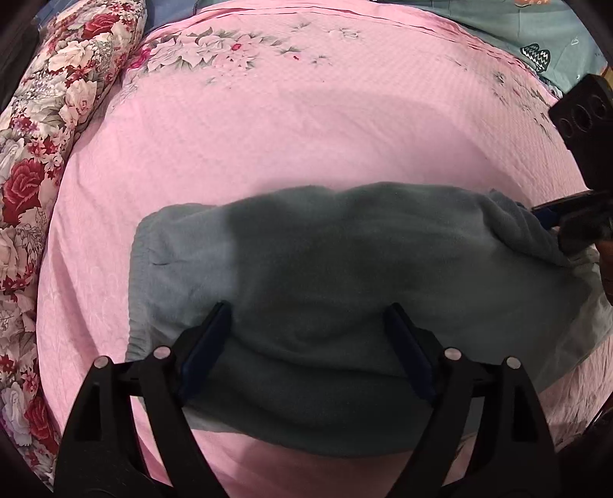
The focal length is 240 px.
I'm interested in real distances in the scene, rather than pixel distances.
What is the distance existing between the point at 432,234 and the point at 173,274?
14.2 cm

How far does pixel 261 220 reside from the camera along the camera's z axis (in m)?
0.119

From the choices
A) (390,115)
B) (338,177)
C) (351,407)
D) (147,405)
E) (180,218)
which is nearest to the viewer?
(147,405)

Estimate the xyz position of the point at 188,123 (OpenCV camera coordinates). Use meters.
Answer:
(-0.101, -0.103, 0.164)

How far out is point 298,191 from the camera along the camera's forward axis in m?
0.125

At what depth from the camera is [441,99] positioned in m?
0.182

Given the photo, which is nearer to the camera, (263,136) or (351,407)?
(351,407)

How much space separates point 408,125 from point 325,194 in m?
0.109

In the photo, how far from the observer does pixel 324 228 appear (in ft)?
0.387

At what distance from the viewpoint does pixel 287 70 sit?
0.616 feet

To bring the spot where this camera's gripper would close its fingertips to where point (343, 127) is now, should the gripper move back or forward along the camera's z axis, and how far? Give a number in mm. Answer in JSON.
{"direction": "forward", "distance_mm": 29}

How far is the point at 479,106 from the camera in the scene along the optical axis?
0.611 ft

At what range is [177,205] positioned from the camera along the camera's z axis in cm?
13.4

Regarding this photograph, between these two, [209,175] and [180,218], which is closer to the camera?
[180,218]

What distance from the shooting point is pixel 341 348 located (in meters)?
0.101

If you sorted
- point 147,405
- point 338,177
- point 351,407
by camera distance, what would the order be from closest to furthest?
point 147,405
point 351,407
point 338,177

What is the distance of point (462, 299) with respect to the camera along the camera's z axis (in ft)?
0.362

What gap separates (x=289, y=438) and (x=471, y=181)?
0.206 metres

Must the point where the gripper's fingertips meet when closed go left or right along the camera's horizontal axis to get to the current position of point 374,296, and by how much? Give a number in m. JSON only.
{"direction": "right", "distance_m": 0.033}

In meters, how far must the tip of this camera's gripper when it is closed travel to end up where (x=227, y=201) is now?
0.078

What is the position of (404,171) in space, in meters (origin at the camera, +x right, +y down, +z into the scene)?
(0.066, -0.050, 0.146)

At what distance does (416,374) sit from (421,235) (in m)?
0.078

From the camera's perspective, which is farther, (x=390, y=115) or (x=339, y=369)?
(x=390, y=115)

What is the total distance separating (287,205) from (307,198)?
11 mm

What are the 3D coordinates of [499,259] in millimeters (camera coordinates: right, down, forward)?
(130, 11, 120)

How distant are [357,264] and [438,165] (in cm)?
10.7

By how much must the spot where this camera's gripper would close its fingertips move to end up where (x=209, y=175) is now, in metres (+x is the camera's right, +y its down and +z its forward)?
(-0.065, -0.081, 0.014)
